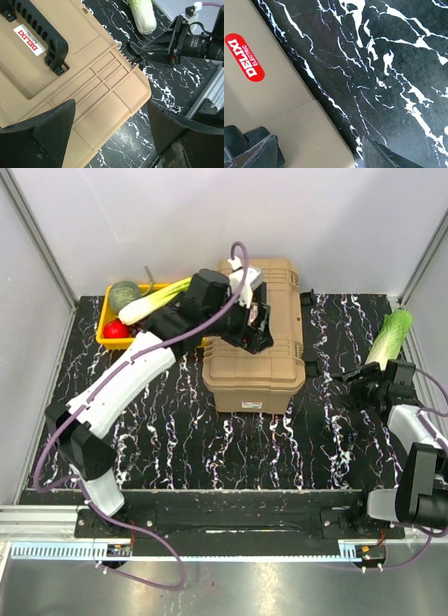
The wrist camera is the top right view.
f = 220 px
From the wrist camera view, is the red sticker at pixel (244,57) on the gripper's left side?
Yes
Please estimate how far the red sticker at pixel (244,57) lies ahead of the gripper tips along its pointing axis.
159mm in the pointing direction.
